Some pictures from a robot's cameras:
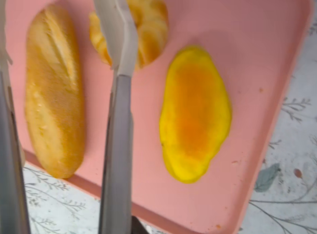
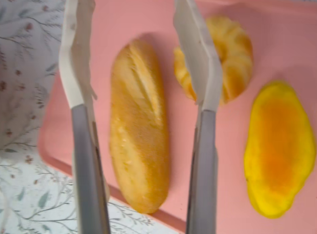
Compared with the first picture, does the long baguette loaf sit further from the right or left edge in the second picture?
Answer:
left
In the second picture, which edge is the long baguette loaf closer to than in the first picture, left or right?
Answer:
right
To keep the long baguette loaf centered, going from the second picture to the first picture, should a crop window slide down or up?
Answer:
up
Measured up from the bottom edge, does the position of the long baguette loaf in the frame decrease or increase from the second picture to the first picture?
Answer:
increase
